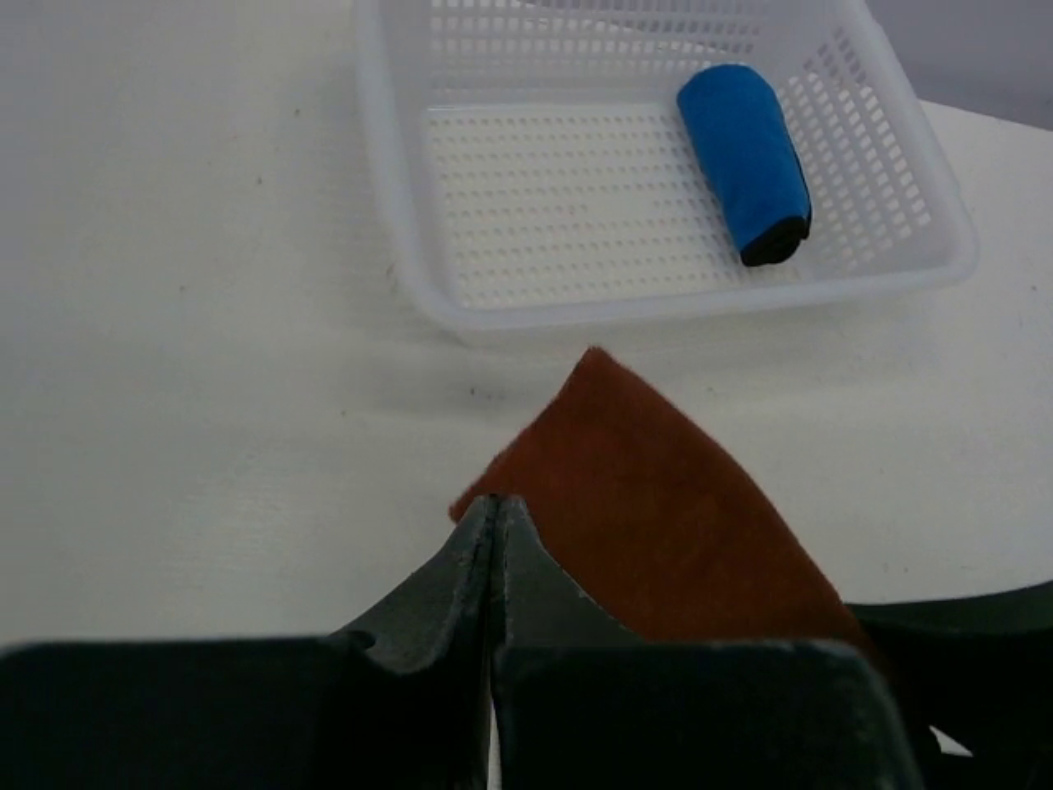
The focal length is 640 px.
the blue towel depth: 0.456 m.
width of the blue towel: 0.061 m.
